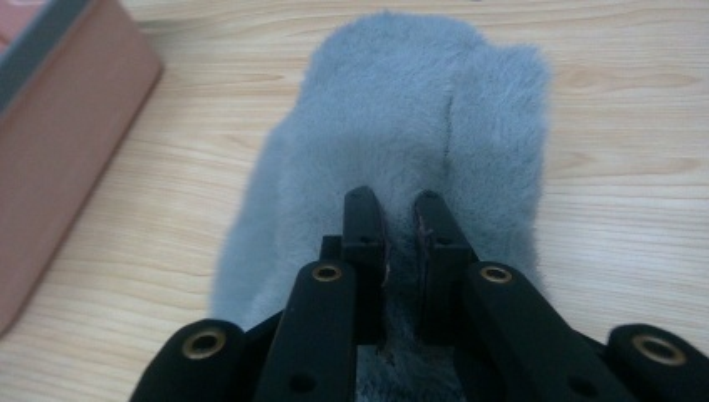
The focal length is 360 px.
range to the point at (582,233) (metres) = 0.18
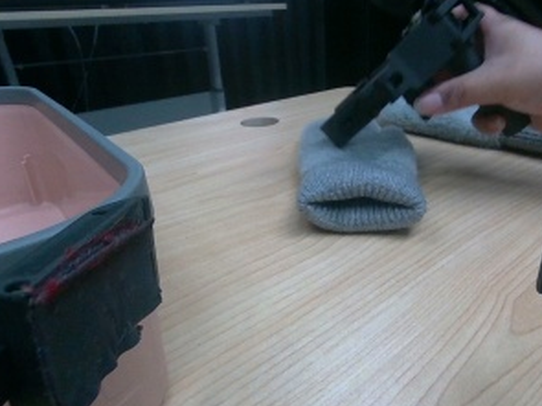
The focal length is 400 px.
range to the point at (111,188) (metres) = 0.16
